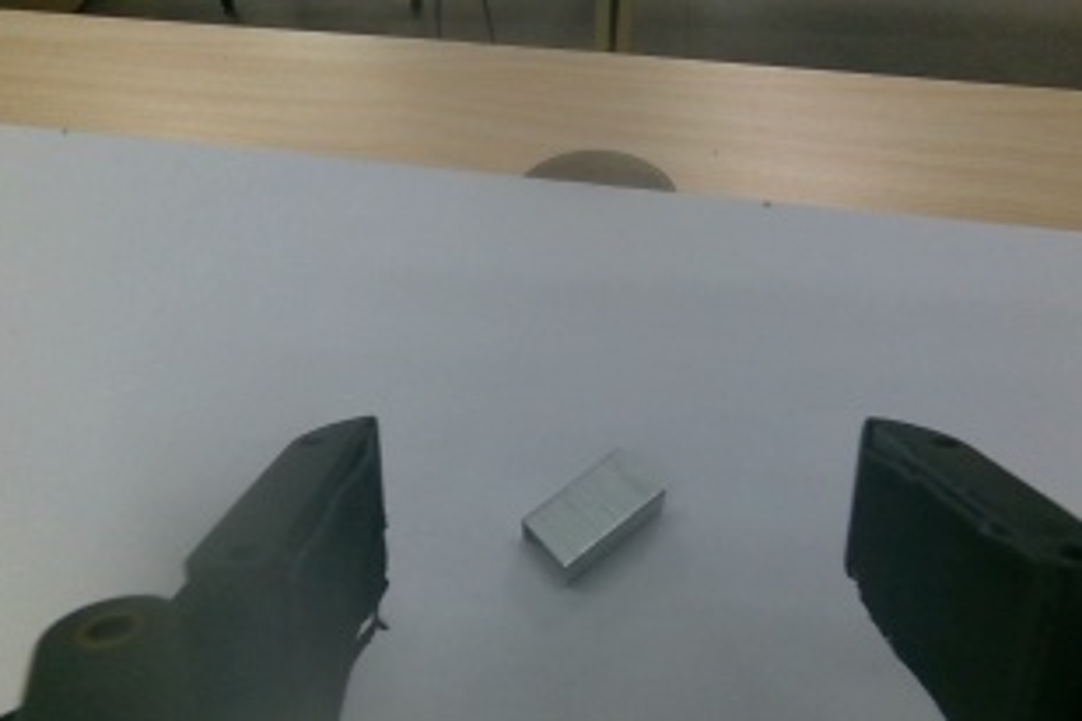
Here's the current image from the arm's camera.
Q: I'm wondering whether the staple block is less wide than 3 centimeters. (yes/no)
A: Yes.
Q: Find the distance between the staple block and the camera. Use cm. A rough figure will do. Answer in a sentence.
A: That's 14 centimeters.
